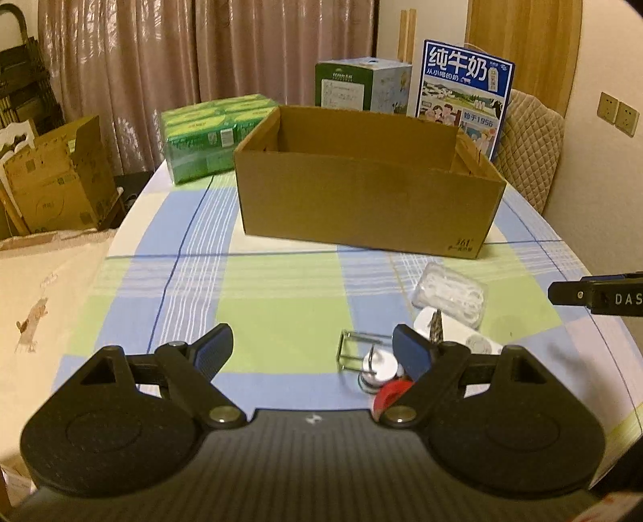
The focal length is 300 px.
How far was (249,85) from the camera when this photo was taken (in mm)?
1318

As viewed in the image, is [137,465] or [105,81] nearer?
[137,465]

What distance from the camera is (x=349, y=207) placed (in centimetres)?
36.1

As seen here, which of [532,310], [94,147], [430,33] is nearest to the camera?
[532,310]

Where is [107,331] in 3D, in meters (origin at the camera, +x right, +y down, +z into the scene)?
(-0.241, 0.088, 0.282)

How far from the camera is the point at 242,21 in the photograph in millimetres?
1088

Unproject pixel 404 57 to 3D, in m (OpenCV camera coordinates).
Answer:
(0.346, -0.748, 0.914)

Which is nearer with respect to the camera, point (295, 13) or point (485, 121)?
point (485, 121)

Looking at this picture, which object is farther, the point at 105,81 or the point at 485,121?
the point at 105,81

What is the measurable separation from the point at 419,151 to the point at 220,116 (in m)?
0.394

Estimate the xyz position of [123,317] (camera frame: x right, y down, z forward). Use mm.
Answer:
(-225, 73, 300)

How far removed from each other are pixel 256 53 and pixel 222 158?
1093 millimetres

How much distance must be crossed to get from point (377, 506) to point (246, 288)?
323mm

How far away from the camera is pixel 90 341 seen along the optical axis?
10.54 inches

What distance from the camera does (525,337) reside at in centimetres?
28.7

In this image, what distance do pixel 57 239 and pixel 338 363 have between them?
3.727 feet

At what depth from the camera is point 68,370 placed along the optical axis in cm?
23.3

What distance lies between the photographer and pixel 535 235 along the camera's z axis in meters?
0.439

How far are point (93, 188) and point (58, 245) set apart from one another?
0.866 feet

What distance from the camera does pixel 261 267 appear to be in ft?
1.223

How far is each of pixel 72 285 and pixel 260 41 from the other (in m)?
1.340

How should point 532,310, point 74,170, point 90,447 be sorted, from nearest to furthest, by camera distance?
1. point 90,447
2. point 532,310
3. point 74,170

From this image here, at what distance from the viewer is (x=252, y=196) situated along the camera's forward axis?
370 millimetres
